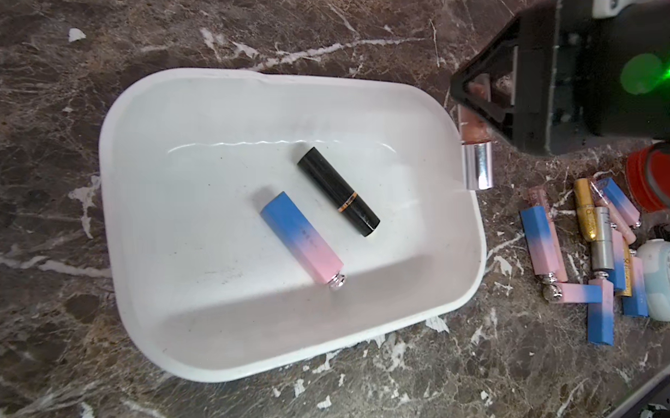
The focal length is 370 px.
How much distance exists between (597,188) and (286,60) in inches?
16.53

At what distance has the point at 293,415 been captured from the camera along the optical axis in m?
0.259

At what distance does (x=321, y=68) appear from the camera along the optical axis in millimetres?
341

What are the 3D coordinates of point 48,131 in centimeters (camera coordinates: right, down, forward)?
(-17.7, -4.5, 25.2)

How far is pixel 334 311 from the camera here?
28.0 centimetres

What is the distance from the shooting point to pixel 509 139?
7.94 inches

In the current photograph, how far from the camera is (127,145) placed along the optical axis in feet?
0.730

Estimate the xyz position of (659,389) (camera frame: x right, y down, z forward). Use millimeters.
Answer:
(405, 211, 405)

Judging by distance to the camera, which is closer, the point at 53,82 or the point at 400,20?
the point at 53,82

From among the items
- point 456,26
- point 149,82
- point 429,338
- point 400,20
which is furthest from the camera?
point 456,26

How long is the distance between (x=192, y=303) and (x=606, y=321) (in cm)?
42.8

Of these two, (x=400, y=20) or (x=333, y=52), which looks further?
(x=400, y=20)

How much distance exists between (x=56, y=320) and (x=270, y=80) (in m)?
0.184

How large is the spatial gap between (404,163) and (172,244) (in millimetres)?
202

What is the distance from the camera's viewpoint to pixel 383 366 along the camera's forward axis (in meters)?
0.292

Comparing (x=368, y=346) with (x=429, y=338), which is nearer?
(x=368, y=346)

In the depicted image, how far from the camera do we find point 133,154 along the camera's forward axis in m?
0.239

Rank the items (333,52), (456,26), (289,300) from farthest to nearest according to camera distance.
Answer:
(456,26), (333,52), (289,300)

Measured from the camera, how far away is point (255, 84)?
9.57 inches

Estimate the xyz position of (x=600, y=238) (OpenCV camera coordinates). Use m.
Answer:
(0.326, 0.034, 0.416)

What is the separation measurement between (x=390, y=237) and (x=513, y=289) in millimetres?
157

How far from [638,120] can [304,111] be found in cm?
20.6

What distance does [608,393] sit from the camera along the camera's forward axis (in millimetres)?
382
